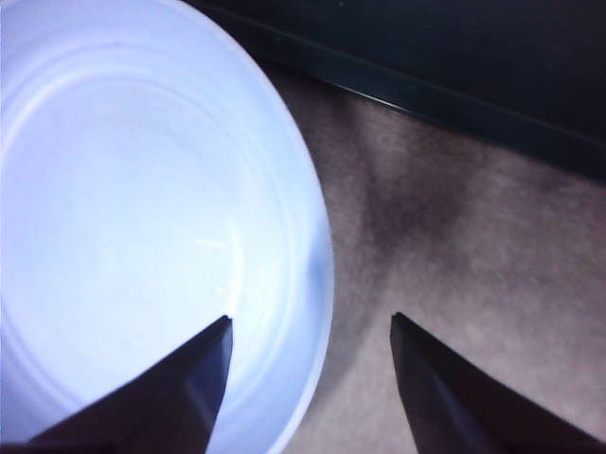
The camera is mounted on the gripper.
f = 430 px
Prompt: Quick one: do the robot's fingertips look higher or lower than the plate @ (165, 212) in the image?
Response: The robot's fingertips are lower in the image.

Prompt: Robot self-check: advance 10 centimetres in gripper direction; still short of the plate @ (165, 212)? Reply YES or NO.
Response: NO

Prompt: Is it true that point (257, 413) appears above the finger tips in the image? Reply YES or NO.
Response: NO.

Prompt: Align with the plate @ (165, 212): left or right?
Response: It's left for the plate @ (165, 212).

